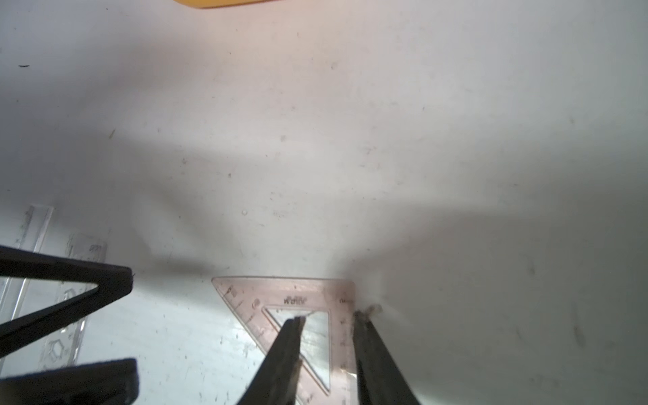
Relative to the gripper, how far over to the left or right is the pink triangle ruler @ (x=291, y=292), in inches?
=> left 0.7 inches
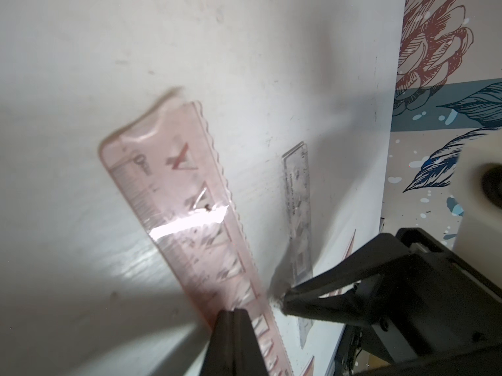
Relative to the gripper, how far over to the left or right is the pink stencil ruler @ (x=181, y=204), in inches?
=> left 0.7 inches
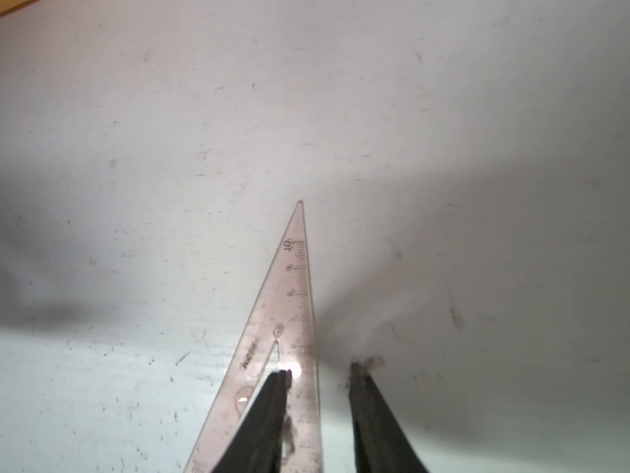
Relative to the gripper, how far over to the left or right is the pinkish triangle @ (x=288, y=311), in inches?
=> left 0.5 inches
